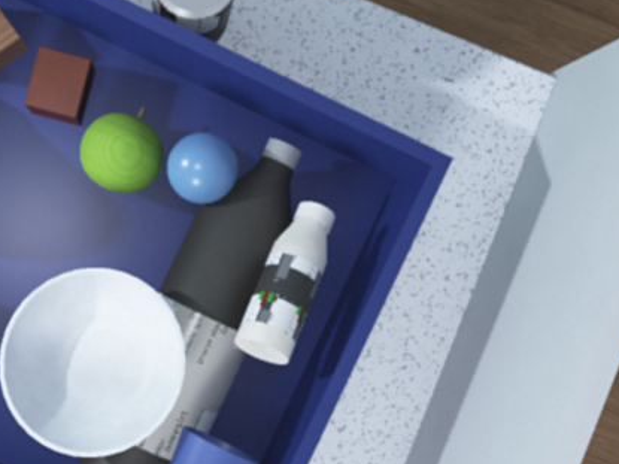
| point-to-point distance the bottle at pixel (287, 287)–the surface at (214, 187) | 100mm |
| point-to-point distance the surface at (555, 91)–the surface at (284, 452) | 401mm |
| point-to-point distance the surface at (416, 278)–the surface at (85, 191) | 304mm |
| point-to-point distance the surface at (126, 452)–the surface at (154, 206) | 218mm |
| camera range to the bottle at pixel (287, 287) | 697mm |
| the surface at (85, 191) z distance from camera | 797mm |
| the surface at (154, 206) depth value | 806mm |
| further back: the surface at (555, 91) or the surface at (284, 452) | The surface at (555, 91) |
